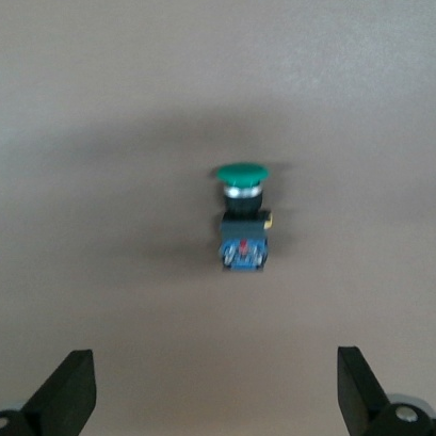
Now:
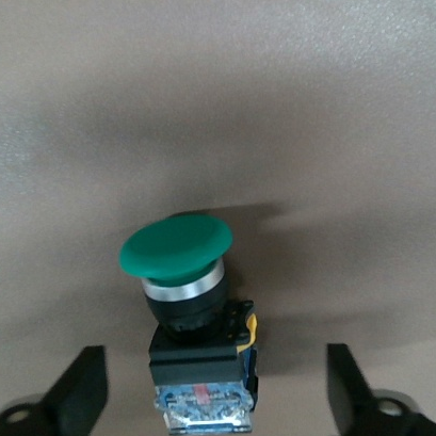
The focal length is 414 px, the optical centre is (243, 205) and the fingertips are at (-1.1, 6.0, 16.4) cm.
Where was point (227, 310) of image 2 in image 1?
[258, 212]
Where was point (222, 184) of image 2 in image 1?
[263, 152]
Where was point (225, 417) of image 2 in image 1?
[254, 258]
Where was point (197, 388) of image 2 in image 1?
[242, 242]
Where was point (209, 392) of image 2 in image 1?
[247, 245]
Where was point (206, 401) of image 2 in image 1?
[246, 249]
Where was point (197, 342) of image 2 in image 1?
[246, 219]
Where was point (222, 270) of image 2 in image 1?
[261, 188]
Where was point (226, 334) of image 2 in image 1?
[259, 218]
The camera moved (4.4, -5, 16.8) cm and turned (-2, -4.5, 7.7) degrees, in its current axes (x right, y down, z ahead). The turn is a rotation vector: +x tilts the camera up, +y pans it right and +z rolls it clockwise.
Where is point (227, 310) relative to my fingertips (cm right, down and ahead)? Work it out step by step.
In image 1: (258, 212)
Lens distortion: small
Without the rotation = (258, 212) rotated by (2, 4.5, -7.7) degrees = (290, 193)
Parallax in y = 193 - 310 = -117 px
Pixels from centre = 193 - 205 = -12 px
Depth = (focal length × move down - pixels from centre × move ahead) / parallax = (414 × (-5) - (-12) × 16.8) / (-117) = (-2070 - (-201.6)) / (-117) = -1868.4 / (-117) = 16.0 cm
Right of the camera = (x - centre x) × depth / focal length = (227 - 243) × 16.0 / 414 = -0.6 cm
Down from the camera = (y - centre y) × depth / focal length = (310 - 205) × 16.0 / 414 = 4.1 cm
From the fingertips = (right, down, depth) - fingertips = (-0.6, 4.1, 16.0) - (-1.1, 6.0, 16.4) = (0.5, -1.9, -0.4) cm
Between the fingers? no
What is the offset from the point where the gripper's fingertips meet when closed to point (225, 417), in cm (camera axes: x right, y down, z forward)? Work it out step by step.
In image 1: (254, 258)
Lens distortion: small
Without the rotation = (254, 258) rotated by (2, 4.5, -7.7) degrees = (293, 240)
Parallax in y = 240 - 417 = -177 px
Pixels from centre = 240 - 205 = 35 px
Depth = (focal length × move down - pixels from centre × move ahead) / parallax = (414 × (-5) - 35 × 16.8) / (-177) = (-2070 - 588) / (-177) = -2658 / (-177) = 15.0 cm
Right of the camera = (x - centre x) × depth / focal length = (225 - 243) × 15.0 / 414 = -0.7 cm
Down from the camera = (y - centre y) × depth / focal length = (417 - 205) × 15.0 / 414 = 7.7 cm
From the fingertips = (right, down, depth) - fingertips = (-0.7, 7.7, 15.0) - (-1.1, 6.0, 16.4) = (0.4, 1.7, -1.4) cm
Between the fingers? maybe
